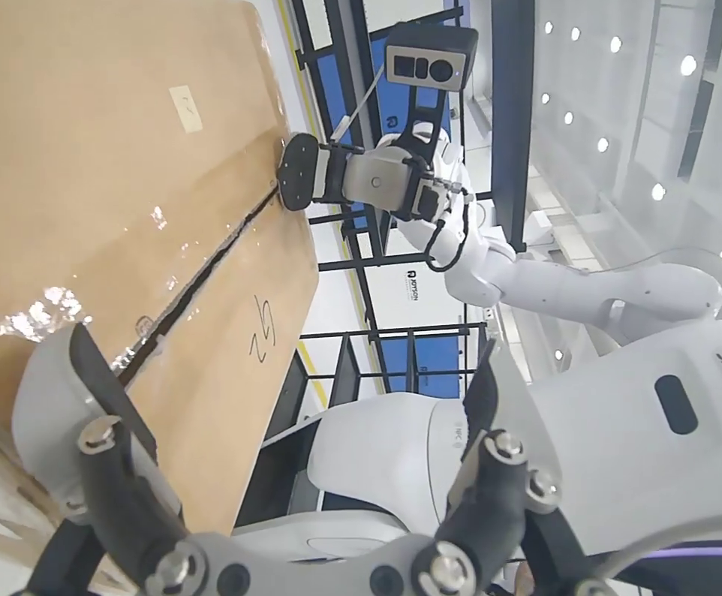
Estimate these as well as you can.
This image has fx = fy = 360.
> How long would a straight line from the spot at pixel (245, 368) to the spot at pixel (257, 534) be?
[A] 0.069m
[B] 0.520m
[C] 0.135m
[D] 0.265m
[B]
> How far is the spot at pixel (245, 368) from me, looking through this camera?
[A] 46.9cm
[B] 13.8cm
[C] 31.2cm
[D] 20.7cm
[D]
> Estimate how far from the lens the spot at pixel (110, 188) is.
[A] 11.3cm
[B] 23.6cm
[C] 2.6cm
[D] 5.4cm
[A]
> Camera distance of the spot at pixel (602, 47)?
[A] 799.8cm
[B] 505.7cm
[B]
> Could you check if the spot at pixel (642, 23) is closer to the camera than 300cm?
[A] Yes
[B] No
[B]
